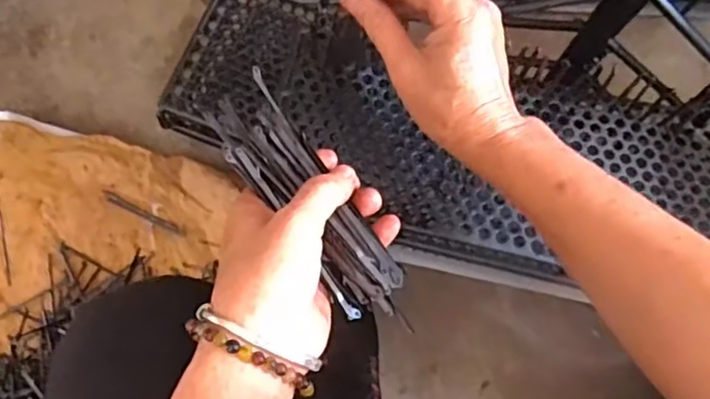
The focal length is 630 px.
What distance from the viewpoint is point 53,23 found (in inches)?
33.13

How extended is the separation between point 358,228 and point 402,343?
44.4 centimetres

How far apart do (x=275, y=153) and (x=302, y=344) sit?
4.33 inches

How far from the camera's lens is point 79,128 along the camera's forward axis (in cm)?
79.9

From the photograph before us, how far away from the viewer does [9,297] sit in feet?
2.451

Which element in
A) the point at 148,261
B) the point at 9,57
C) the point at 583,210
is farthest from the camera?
the point at 9,57

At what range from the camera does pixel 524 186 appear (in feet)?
1.132

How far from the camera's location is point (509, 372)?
755 mm

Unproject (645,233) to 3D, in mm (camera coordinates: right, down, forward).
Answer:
(141, 17, 314)

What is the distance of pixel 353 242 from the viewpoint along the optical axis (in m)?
0.333

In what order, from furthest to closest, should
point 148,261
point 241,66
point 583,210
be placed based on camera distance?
point 148,261, point 241,66, point 583,210

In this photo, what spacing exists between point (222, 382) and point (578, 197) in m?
0.200

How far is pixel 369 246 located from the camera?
33.7 centimetres

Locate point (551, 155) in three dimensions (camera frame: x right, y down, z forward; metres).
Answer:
(0.105, -0.024, 0.343)

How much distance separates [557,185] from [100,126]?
0.649m

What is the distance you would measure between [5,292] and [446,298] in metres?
0.542

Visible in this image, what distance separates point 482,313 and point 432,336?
68mm

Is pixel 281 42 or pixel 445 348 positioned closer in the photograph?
pixel 281 42

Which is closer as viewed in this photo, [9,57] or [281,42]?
[281,42]

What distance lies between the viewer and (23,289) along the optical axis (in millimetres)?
753

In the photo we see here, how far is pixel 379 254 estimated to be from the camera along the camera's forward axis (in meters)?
0.337

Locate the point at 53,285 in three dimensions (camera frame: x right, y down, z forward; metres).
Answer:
(-0.366, 0.105, 0.740)

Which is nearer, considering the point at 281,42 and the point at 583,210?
the point at 583,210
